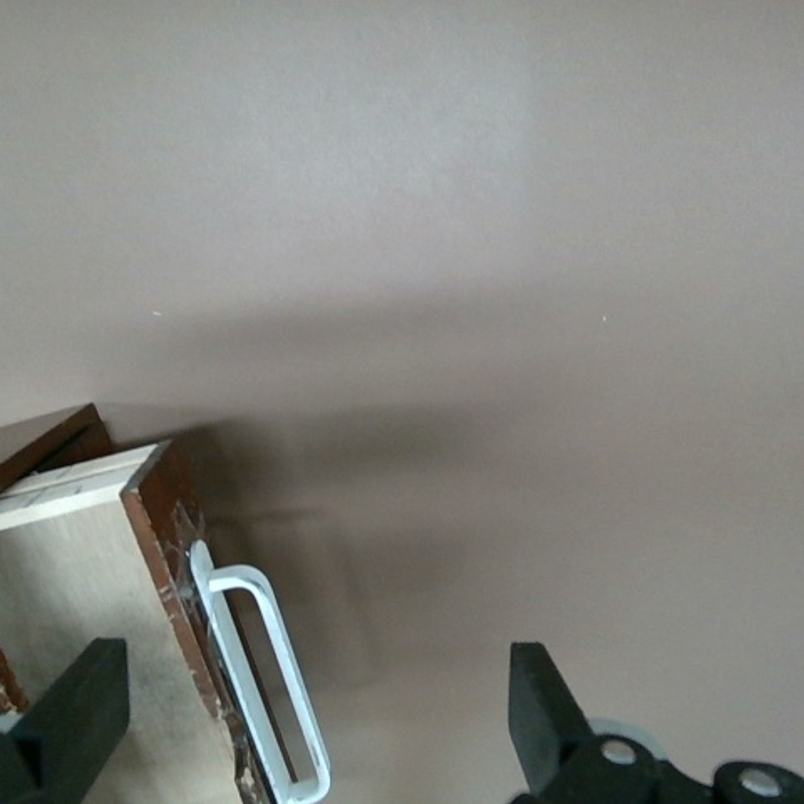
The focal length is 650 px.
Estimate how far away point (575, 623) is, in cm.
56.3
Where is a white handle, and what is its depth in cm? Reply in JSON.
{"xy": [213, 582], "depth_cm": 37.1}
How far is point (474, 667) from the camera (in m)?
0.58
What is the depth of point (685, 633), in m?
0.57
